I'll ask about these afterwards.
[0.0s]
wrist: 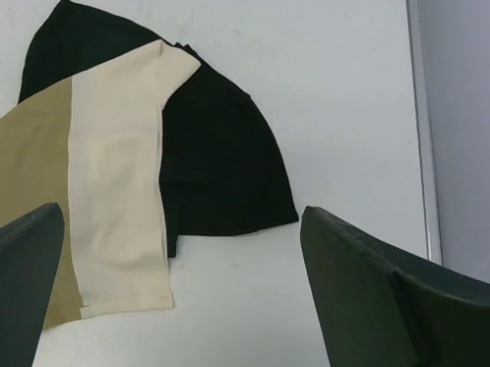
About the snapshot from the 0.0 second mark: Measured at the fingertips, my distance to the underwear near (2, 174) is 240 mm.
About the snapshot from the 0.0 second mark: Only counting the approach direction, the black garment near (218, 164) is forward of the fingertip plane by 147 mm.
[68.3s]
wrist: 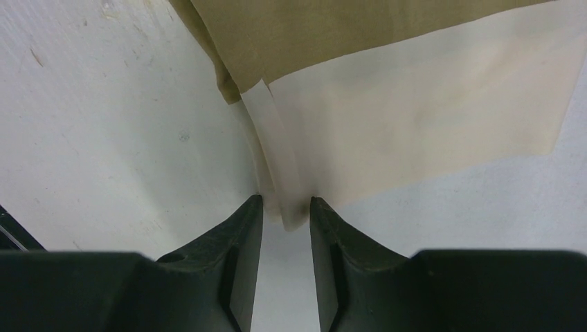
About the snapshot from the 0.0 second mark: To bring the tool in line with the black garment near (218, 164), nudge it right.
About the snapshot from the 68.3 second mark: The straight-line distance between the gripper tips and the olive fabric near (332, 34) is 79 mm.
